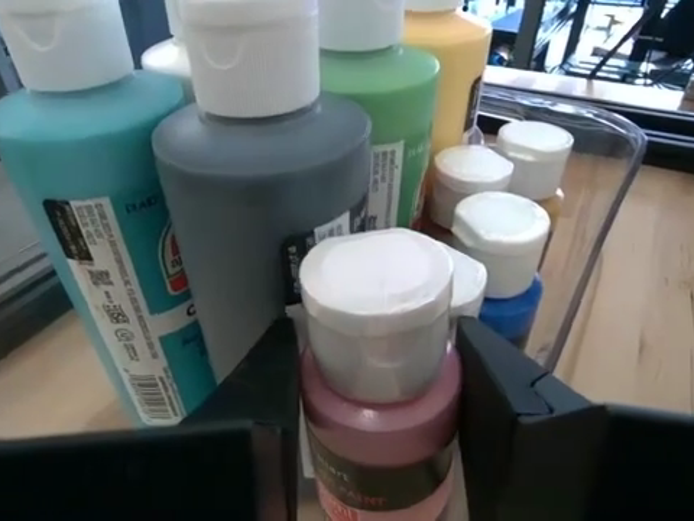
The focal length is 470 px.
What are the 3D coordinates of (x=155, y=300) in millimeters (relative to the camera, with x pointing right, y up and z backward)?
(-57, -12, -137)

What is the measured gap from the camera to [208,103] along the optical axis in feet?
0.316

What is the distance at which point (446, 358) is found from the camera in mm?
91

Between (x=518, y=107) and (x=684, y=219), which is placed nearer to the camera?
(x=684, y=219)

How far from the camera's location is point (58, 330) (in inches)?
9.49

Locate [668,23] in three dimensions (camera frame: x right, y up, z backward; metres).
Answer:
(1.426, 1.050, -2.149)

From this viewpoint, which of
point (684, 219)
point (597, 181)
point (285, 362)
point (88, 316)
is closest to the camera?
point (285, 362)

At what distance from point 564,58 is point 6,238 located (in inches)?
97.89

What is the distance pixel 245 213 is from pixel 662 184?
365mm

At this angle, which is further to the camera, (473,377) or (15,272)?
(15,272)

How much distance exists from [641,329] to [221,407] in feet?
0.798

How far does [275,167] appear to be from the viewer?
9.1 cm

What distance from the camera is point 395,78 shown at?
0.412 feet

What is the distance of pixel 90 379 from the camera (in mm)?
217

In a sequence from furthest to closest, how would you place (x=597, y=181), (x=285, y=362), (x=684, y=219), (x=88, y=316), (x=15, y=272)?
(x=597, y=181)
(x=684, y=219)
(x=15, y=272)
(x=88, y=316)
(x=285, y=362)

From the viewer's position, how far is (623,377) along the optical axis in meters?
0.220

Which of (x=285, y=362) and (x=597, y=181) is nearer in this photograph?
(x=285, y=362)

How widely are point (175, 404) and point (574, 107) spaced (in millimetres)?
413

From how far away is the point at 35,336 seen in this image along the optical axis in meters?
0.238

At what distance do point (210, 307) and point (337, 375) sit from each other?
0.047 m

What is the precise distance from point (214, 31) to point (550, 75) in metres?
0.537

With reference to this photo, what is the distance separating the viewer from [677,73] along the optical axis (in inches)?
87.05

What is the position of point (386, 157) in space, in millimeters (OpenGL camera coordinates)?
(11, 29, -134)
